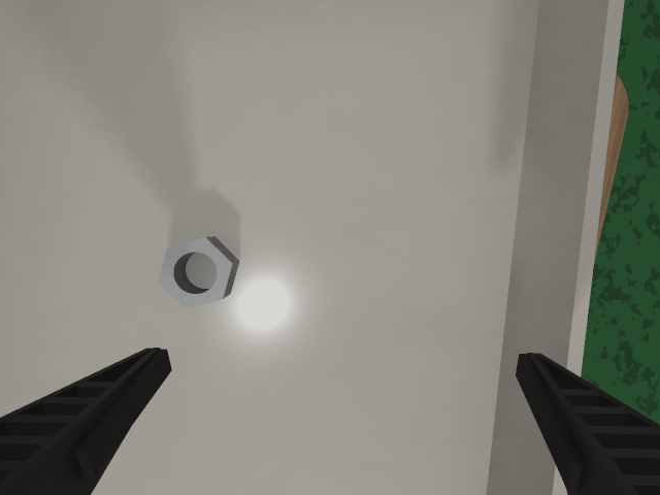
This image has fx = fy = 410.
(1) Robot self-check: advance 0.01 m in gripper direction; still short of point (421, 338)? Reply YES or NO.
Solution: YES.
(2) which way to nudge the arm for point (421, 338), left or right
Solution: right
(3) Is the nut at (179, 277) left or right of the robot hand?
Solution: left
(4) Distance from the jaw tips to the nut at (179, 277) along the approach axis, in m? Digits only.
Solution: 0.025
(5) Which one's closer to my fingers, the tray at (331, 204) or point (441, 75)?
Solution: tray at (331, 204)
